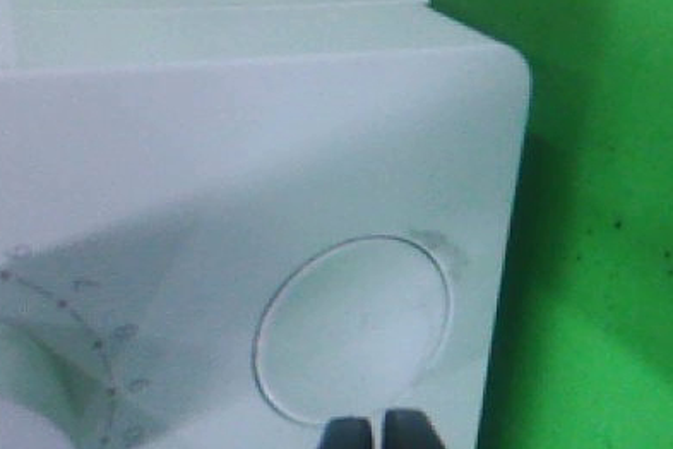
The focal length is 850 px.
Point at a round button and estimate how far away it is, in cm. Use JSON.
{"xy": [355, 328], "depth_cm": 13.4}
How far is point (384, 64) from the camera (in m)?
0.117
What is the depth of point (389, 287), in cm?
13.3
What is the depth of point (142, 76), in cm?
10.4
